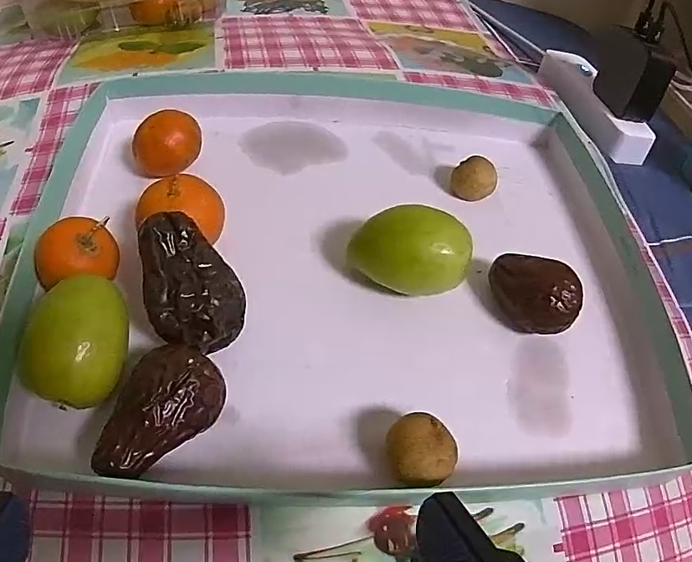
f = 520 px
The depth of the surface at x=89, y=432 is 16.5 cm.
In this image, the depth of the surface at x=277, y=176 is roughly 26.3 cm.
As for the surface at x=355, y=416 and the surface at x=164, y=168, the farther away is the surface at x=164, y=168.
